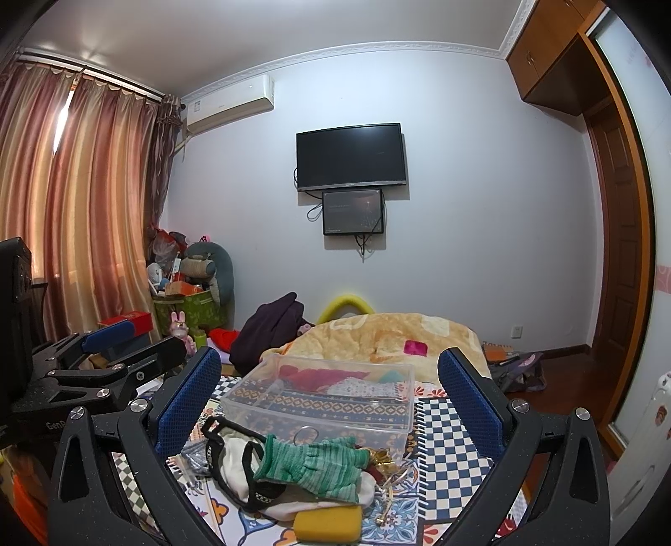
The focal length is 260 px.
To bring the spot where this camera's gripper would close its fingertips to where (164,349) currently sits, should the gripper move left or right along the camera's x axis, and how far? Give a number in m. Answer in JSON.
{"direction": "left", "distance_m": 0.101}

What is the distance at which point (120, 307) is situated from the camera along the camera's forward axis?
1.435m

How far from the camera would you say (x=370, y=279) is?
1.735m

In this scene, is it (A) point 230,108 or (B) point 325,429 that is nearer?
(B) point 325,429

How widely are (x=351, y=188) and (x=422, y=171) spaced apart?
0.499 meters

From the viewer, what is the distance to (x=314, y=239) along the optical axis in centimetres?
178.9

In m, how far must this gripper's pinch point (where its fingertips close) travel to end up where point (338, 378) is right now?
0.331

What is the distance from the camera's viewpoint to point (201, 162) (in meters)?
1.929

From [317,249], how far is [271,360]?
1.391m

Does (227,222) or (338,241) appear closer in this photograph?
(338,241)

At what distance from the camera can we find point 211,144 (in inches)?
74.34

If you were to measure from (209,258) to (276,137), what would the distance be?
3.493 feet

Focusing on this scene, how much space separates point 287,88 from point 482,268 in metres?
2.019

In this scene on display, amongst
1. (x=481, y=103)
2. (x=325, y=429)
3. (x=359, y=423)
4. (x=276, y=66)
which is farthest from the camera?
(x=276, y=66)

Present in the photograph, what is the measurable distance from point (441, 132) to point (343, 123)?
702 mm

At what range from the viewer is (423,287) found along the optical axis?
165.5 cm

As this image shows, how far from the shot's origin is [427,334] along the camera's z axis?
2.927 feet

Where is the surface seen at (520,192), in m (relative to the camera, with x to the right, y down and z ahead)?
(1.356, -0.605, 1.380)

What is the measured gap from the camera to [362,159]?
156.0cm

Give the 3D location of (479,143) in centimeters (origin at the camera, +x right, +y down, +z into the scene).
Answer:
(106.6, -94.7, 140.3)

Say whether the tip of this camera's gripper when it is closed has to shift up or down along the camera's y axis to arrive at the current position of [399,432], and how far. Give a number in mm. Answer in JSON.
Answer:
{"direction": "down", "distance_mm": 134}

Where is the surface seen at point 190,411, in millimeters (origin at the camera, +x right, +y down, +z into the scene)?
(-51, 49, 78)

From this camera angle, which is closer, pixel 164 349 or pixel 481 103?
pixel 164 349

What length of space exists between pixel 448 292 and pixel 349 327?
0.961 metres

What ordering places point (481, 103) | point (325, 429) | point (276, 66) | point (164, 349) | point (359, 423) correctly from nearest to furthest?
point (164, 349), point (325, 429), point (359, 423), point (481, 103), point (276, 66)

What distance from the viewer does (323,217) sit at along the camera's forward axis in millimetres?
1675

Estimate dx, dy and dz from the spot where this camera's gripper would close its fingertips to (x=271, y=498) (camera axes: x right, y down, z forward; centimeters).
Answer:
(-5.9, 19.4, 6.5)
